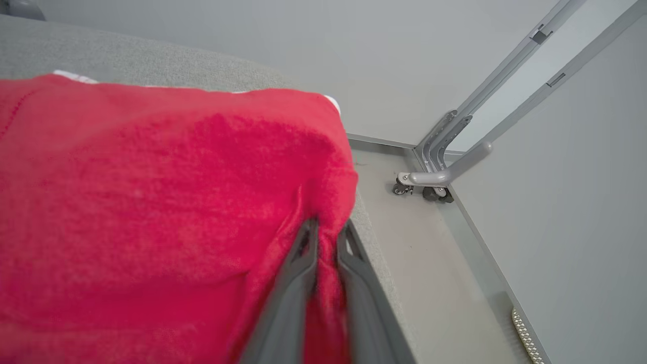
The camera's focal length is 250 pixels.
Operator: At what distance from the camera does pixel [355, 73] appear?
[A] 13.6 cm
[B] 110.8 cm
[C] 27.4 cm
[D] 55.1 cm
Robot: D
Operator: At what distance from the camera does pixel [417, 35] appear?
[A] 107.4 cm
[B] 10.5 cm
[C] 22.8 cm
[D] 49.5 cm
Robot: D
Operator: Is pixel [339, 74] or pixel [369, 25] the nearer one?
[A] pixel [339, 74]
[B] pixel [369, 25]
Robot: B
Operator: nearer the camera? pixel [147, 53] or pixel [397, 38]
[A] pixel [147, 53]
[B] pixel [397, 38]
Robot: A
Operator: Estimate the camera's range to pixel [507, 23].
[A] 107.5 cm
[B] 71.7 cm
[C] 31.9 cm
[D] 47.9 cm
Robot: D
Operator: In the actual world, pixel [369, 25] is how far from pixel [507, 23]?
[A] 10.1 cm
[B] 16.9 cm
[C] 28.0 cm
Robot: C
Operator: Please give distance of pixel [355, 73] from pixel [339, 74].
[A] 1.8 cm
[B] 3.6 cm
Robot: B
